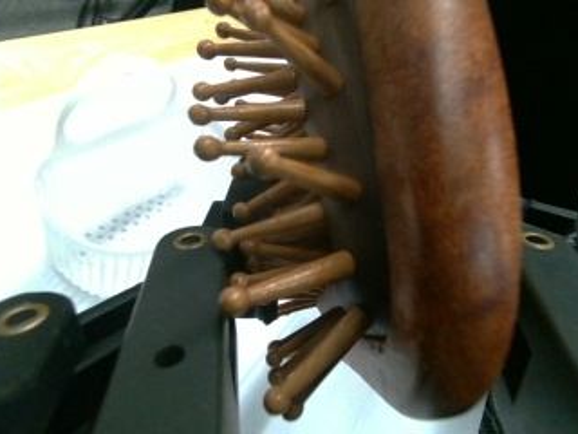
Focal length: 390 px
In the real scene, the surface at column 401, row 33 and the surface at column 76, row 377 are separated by 74 mm, point to point.
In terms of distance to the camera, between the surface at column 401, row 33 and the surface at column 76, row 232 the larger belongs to the surface at column 76, row 232.
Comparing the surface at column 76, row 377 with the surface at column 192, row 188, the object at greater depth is the surface at column 192, row 188.
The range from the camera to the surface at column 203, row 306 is 66 mm.
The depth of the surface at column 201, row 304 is 67 mm.
